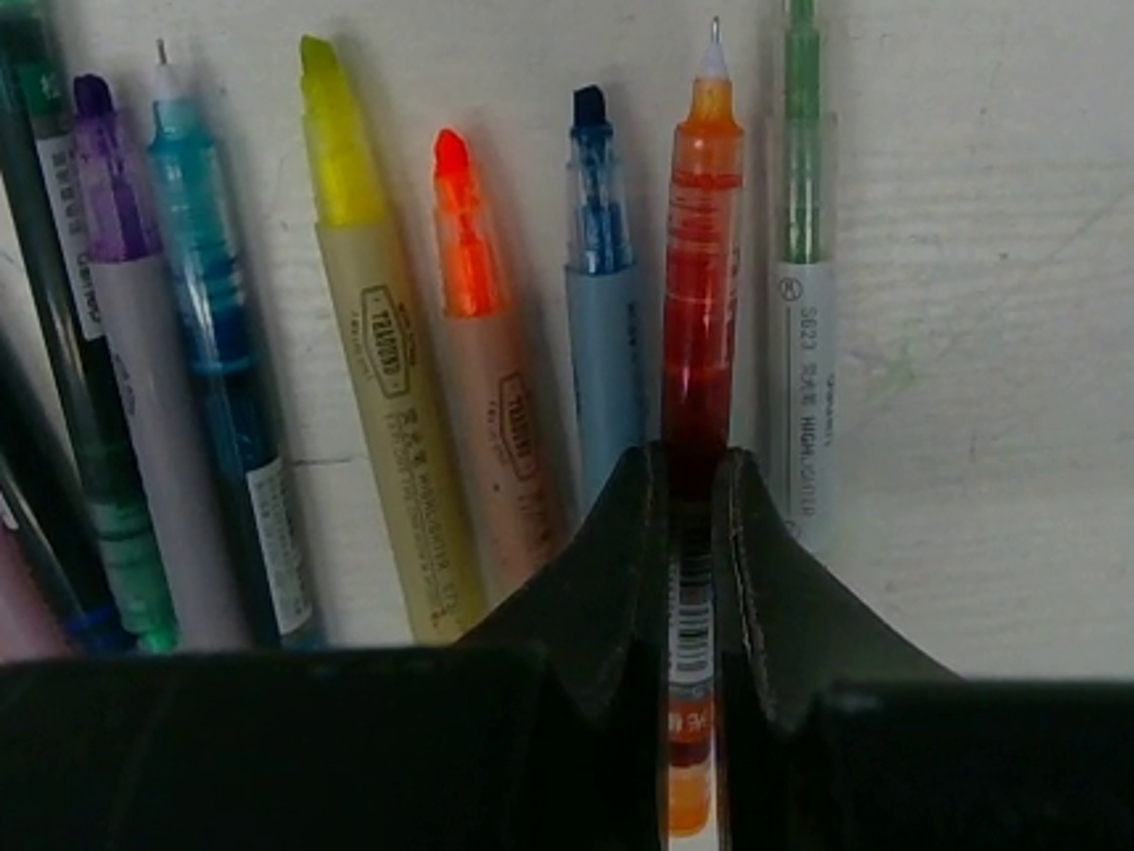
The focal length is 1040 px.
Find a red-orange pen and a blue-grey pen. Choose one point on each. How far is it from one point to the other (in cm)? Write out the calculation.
Red-orange pen: at (699, 305), depth ~ 14.2 cm
Blue-grey pen: at (601, 249), depth ~ 14.7 cm
Difference across the image ~ 1.6 cm
Depth difference = 14.7 - 14.2 = 0.5 cm
Distance = sqrt(difference across the image**2 + depth difference**2) = sqrt(1.6**2 + 0.5**2) = 1.7 cm
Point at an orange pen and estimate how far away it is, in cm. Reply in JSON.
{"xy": [506, 469], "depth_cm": 15.6}
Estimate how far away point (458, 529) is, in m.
0.161
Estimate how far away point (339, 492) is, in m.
0.167
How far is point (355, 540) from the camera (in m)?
0.170
